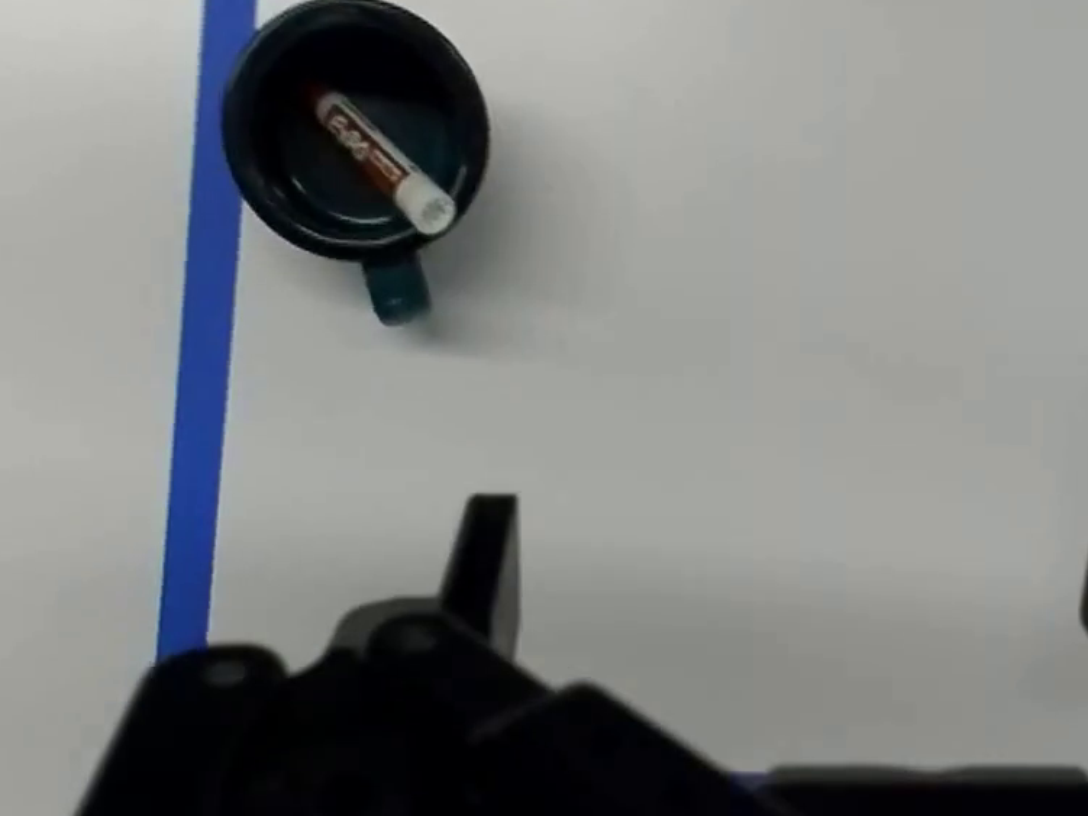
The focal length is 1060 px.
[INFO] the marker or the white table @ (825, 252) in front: The marker
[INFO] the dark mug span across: 0.105 meters
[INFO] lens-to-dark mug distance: 0.434 meters
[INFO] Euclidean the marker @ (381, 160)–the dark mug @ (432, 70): 0.042 meters
